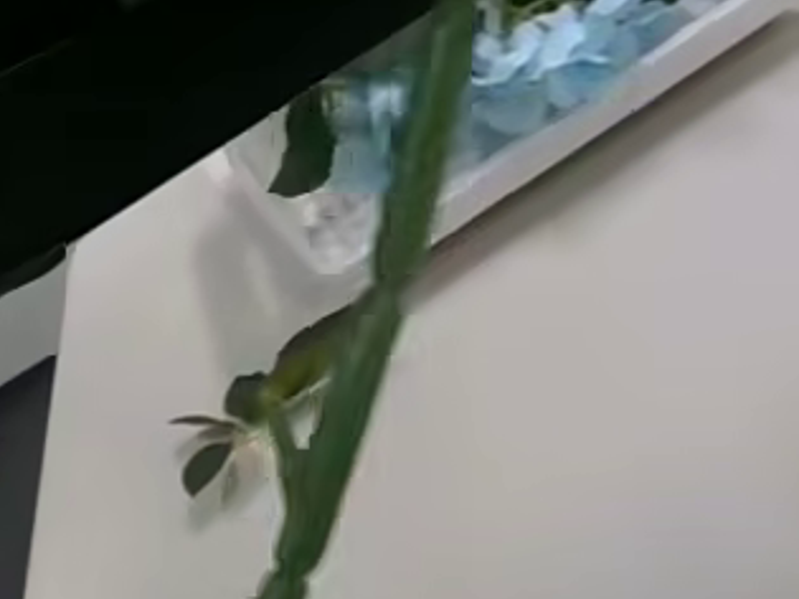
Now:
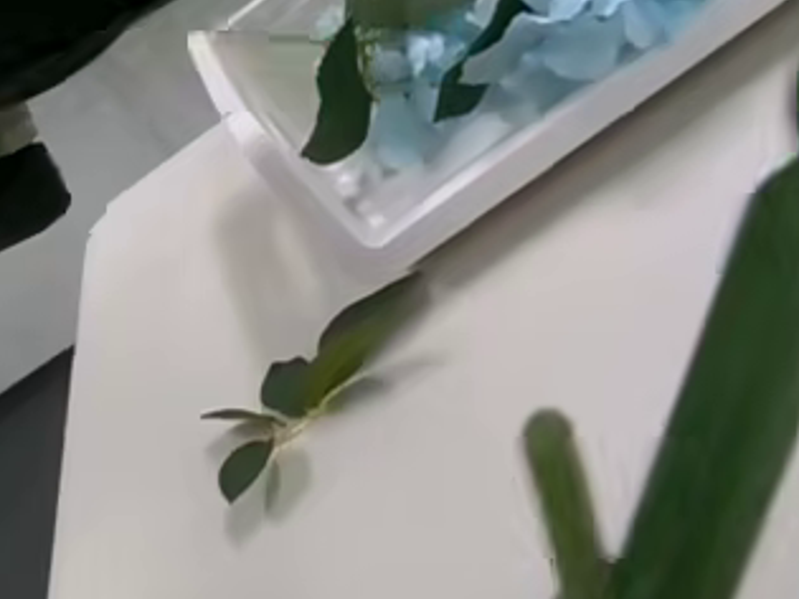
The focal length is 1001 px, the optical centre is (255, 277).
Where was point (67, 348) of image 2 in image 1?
[48, 357]
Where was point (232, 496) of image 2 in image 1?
[193, 492]
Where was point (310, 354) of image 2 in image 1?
[269, 368]
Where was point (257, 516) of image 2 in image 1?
[215, 510]
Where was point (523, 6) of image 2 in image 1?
[467, 67]
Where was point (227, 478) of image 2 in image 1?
[189, 476]
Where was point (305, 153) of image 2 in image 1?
[273, 189]
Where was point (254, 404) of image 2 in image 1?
[218, 412]
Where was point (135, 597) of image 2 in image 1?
[106, 579]
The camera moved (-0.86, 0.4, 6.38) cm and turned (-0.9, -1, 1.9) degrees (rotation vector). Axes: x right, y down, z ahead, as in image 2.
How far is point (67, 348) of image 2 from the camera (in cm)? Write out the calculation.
Same point in image 1: (48, 357)
Lens distortion: small
With the camera's turn undone = (48, 357) rotated by (0.9, 1, -1.9) degrees = (69, 347)
Shift in x = 69 - 67 = 2 px, too small to triangulate
Depth: about 262.2 cm
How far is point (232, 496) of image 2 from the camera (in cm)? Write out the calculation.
Same point in image 1: (193, 492)
Lens distortion: small
With the camera's turn undone = (193, 492) rotated by (0.9, 1, -1.9) degrees = (218, 477)
Shift in y = 477 - 496 = -19 px
Pixels from centre = 477 - 277 = 200 px
Depth = (focal length * move down - pixels from centre * move ahead) / shift = (1001 * 0.4 - 200 * 6.38) / (-19) = (400.4 - 1276) / (-19) = -875.6 / (-19) = 46.1 cm
